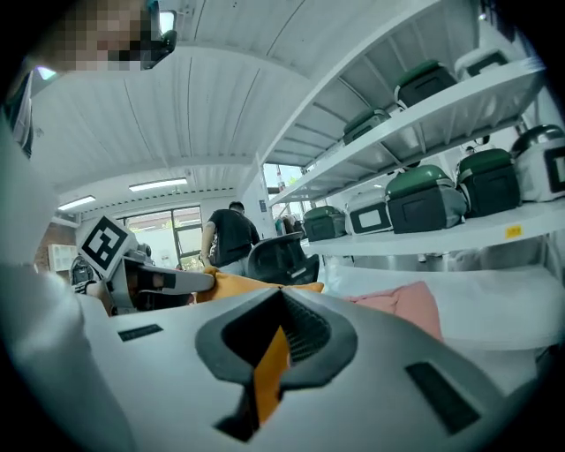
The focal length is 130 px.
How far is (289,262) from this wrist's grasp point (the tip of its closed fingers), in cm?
45.6

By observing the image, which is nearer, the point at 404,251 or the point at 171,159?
the point at 404,251

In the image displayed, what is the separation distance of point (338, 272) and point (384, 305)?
31.94 inches

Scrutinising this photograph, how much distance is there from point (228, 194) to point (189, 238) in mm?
1824

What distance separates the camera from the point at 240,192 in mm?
3711

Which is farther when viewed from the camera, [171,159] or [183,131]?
[171,159]

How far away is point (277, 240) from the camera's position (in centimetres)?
52.6

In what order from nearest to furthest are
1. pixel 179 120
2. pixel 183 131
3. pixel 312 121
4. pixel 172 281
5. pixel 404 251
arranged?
1. pixel 172 281
2. pixel 404 251
3. pixel 312 121
4. pixel 179 120
5. pixel 183 131

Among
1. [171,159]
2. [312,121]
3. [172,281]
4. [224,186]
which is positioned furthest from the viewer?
[224,186]

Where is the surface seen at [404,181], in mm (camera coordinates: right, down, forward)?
(492, -173, 419)

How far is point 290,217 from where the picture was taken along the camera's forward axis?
4619 mm

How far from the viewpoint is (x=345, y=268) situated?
1.168 m

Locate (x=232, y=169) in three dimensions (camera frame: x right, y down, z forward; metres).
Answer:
(-1.200, -1.280, 2.875)

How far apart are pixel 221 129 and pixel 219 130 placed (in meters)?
0.033

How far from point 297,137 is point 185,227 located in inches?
162.07

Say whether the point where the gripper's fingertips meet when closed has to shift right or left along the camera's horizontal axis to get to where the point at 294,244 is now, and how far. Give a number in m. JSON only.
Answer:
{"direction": "right", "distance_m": 0.051}

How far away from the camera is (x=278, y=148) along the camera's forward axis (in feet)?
3.386

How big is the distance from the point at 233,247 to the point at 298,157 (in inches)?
41.47

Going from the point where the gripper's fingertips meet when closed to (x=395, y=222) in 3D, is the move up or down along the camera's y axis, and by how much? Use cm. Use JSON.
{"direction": "up", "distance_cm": 5.7}

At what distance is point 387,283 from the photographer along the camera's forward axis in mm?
699

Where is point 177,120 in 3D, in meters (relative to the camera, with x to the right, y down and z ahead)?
(-1.383, -1.337, 1.177)

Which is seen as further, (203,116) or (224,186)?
(224,186)

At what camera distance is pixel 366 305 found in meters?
0.397

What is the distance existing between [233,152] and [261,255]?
96.91 inches

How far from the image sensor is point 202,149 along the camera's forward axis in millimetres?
1925

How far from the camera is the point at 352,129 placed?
0.583 m

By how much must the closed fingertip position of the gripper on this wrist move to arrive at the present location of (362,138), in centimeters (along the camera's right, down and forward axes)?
(31.2, -38.7, 31.6)
